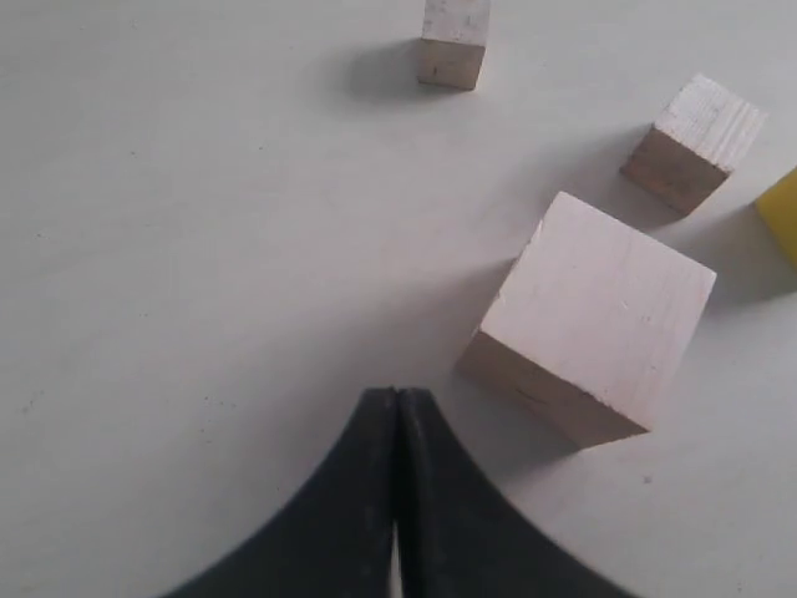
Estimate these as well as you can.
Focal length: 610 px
Input: From the wrist camera view, how far is the smallest pale cube seen at [453, 40] from the fingertips?
Output: 11.8 inches
Input: how far till the fingertips are even with the grained wood cube seen at [691, 141]
Output: 9.3 inches
Input: how far forward must the claw go to be level with the largest pale wood cube seen at [588, 317]
Output: 5.3 inches
Input: teleop check: sideways distance from claw to the yellow cube seen at [782, 213]?
Output: 8.7 inches right
Input: With respect to the gripper, is the largest pale wood cube seen at [588, 317] located on the left or on the right?
Output: right
Input: For the grained wood cube seen at [691, 141], what's the left/right correction for the gripper?
Output: 6.2 inches right
